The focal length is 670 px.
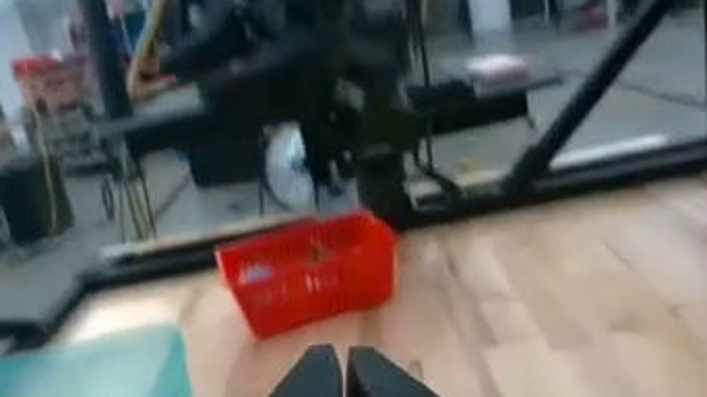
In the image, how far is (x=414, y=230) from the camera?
67.8 cm

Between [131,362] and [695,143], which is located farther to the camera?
[695,143]

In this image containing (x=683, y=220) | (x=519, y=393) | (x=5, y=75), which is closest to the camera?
(x=519, y=393)

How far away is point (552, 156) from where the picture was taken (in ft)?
2.442

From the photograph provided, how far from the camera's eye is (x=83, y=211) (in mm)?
3691

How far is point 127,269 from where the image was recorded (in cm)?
70.2

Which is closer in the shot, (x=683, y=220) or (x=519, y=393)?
(x=519, y=393)

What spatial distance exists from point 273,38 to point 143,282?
344 millimetres

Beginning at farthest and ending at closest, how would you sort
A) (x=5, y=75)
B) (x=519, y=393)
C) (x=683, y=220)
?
(x=5, y=75) → (x=683, y=220) → (x=519, y=393)

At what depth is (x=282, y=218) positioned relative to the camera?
0.692 meters

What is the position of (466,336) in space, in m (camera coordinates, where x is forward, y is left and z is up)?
(0.465, -0.076, -0.095)

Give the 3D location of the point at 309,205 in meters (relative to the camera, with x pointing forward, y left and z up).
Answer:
(0.676, 0.046, -0.008)

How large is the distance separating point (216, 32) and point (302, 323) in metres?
0.231

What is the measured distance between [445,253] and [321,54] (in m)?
0.229

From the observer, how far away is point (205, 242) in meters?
0.730

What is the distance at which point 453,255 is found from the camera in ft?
1.971

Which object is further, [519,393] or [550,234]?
[550,234]

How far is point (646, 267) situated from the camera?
506 millimetres

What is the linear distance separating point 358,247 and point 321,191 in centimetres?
11.4

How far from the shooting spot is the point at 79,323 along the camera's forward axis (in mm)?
613

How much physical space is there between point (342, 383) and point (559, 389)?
0.340 metres

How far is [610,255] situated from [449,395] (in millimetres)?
210

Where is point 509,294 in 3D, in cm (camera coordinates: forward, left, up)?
(50.9, -11.5, -7.2)
